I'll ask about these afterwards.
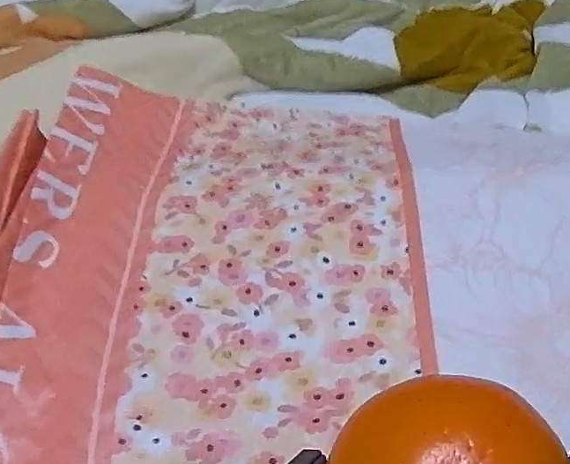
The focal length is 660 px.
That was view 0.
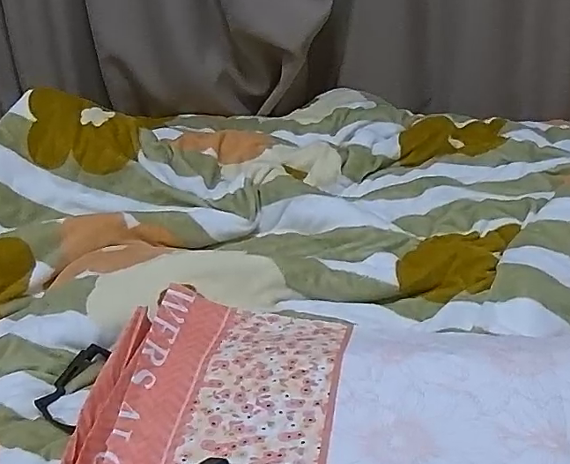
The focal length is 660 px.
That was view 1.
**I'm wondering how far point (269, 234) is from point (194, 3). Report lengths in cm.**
About 66.3 cm, straight-line.

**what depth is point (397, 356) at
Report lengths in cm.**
Depth: 51.2 cm.

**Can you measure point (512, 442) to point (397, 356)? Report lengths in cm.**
Somewhere around 12.5 cm.

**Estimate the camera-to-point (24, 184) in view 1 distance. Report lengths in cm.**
117.5 cm from the camera.

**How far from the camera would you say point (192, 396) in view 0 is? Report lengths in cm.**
21.5 cm from the camera.

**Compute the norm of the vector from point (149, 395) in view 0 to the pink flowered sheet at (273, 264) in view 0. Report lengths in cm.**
6.9 cm

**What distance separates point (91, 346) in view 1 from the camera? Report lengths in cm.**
Depth: 87.5 cm.

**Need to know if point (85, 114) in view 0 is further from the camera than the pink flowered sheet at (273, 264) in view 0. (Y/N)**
Y.

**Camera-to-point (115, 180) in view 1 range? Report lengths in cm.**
Estimated at 115.1 cm.

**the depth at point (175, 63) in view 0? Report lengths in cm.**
Around 63.7 cm.

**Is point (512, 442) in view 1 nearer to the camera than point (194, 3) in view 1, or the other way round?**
Point (512, 442) in view 1 is in front.

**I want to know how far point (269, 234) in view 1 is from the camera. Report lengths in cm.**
The depth is 108.3 cm.

